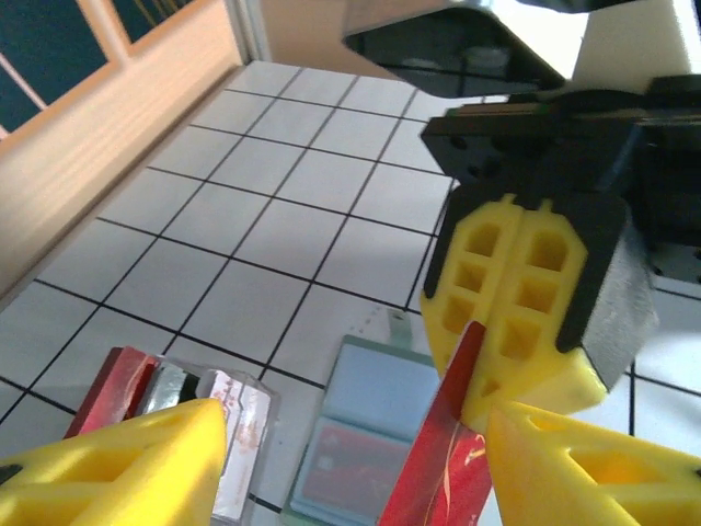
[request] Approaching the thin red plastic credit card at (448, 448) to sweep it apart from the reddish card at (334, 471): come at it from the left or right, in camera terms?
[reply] left
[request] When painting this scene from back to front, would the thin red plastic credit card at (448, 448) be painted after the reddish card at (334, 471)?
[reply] yes
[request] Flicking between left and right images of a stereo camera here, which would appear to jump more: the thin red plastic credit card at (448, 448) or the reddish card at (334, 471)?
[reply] the thin red plastic credit card
